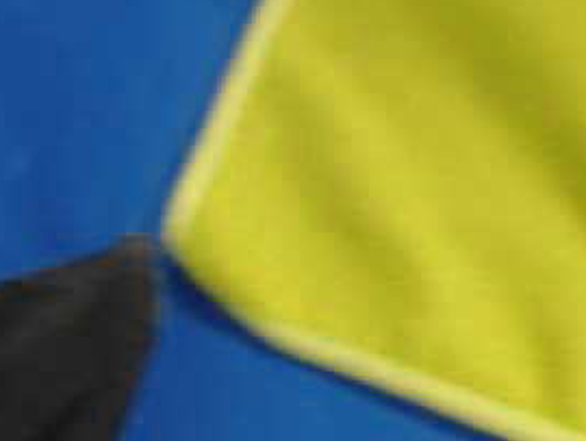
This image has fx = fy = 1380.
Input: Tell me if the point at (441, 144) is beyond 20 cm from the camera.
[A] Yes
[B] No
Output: A
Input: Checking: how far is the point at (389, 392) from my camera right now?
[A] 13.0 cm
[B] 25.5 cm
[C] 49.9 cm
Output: B
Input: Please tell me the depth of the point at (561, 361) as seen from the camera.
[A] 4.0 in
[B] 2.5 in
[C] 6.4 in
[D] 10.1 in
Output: D
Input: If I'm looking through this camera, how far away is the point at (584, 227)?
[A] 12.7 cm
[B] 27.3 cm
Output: B
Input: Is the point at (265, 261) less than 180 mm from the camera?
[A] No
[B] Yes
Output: A
